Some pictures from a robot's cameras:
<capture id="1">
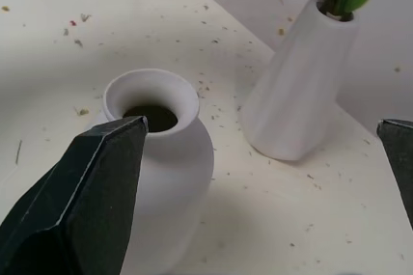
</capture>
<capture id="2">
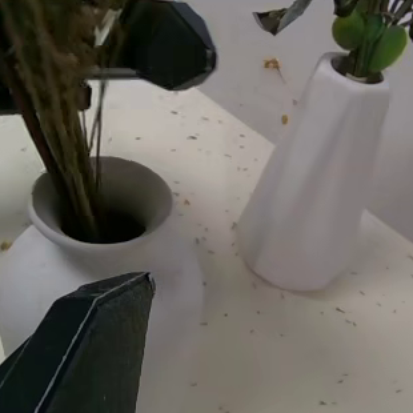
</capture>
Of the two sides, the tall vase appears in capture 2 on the right.
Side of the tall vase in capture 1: right.
